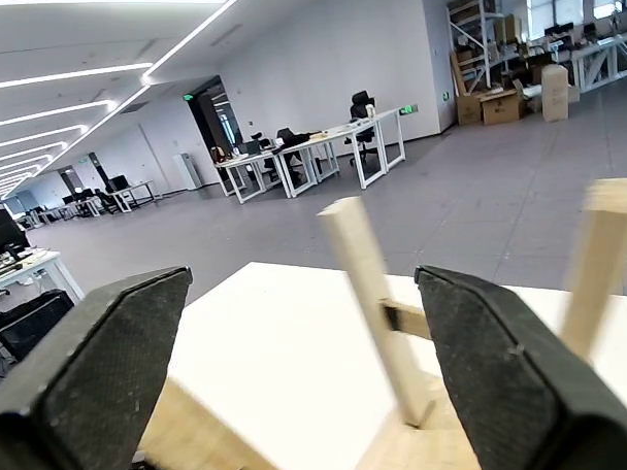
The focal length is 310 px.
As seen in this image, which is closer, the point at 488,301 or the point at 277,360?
the point at 488,301

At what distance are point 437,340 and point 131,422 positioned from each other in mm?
79

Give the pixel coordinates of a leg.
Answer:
[366, 288]

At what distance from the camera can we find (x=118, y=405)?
6.1 cm

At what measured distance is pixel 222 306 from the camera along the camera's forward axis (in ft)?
2.083

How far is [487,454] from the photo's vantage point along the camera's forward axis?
0.207 ft

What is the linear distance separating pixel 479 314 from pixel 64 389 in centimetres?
7.9

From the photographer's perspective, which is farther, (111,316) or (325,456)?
(325,456)

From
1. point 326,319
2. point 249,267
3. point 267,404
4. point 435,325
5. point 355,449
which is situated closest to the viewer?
point 435,325

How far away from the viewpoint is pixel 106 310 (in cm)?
6.3

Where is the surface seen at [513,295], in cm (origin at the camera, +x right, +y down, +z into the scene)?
(4.4, 1.3, 6.9)

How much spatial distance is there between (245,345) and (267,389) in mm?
110

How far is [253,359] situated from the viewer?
45.9 cm

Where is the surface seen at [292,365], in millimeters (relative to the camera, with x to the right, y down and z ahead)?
(-29, 181, 422)

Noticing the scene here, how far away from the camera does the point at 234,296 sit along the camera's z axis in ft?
2.162

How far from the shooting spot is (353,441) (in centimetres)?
29.9

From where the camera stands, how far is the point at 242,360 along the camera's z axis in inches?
18.28

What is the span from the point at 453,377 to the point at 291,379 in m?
0.364
